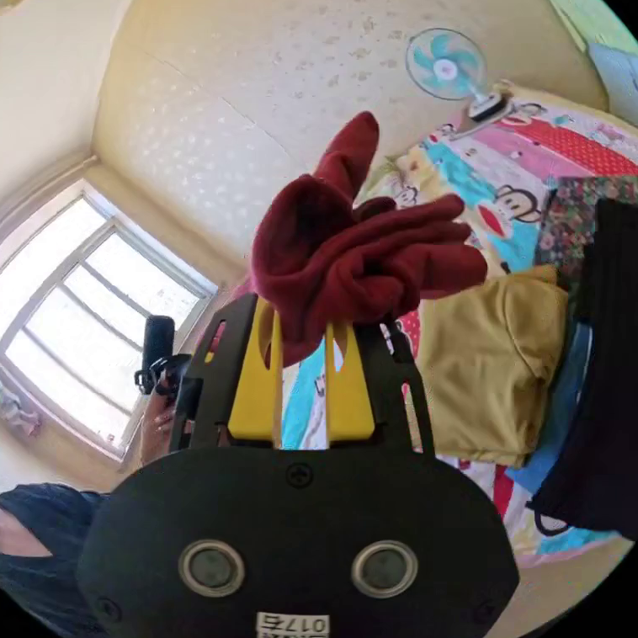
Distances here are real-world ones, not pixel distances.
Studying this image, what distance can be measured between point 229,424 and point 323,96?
1.626m

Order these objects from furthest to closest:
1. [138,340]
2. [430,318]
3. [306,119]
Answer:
[138,340] → [306,119] → [430,318]

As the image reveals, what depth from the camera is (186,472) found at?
45 mm

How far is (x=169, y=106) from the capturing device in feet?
3.542

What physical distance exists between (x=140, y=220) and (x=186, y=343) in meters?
1.347

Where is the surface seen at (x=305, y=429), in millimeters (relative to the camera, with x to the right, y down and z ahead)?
(-34, 320, 645)

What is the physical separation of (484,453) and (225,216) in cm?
224.1

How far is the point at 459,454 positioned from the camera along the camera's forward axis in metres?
0.318

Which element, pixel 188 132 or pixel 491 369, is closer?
pixel 491 369

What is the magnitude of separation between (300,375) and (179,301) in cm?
196.6

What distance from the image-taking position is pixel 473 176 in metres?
0.641

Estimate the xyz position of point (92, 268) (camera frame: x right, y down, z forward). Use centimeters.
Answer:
(-216.1, -42.6, 156.0)

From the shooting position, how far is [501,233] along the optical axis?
1.505 feet

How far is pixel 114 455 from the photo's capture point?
1.276 metres

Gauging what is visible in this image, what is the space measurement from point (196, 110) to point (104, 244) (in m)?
1.638

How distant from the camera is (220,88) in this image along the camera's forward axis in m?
0.992

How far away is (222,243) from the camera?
7.122ft

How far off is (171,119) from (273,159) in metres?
0.948

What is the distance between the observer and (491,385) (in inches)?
12.01

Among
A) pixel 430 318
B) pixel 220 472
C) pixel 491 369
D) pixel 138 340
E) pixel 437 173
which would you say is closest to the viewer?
pixel 220 472

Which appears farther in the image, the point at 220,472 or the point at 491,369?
the point at 491,369

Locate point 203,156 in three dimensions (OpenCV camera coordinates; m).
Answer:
(-0.907, -1.268, 1.437)
